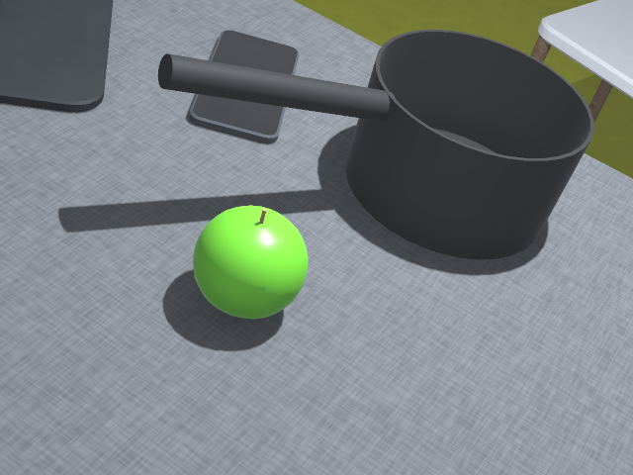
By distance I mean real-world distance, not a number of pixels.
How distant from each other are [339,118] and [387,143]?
0.445 feet

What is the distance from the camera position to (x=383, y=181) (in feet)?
2.38

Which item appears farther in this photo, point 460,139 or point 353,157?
point 460,139

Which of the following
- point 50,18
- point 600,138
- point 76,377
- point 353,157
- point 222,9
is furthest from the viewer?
point 600,138

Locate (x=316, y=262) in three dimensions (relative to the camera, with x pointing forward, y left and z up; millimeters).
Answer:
(691, 0, -18)

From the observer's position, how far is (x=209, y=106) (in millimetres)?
790

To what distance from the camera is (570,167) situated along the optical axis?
71.2cm

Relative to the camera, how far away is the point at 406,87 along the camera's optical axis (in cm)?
81.6

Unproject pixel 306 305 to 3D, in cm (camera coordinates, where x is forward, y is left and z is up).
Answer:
(65.7, 0.7, -4.5)

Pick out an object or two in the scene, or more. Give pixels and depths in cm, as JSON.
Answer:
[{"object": "pot", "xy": [422, 162], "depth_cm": 69.3}]

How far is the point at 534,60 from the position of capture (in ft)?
2.60

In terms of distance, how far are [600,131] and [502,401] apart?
6.620 ft

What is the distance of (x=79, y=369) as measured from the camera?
0.57 meters

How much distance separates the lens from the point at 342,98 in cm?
67.5

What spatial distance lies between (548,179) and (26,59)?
0.41 metres

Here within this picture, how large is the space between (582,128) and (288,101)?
0.24 metres

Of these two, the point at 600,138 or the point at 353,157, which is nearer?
the point at 353,157

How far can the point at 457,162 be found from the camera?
0.68 m
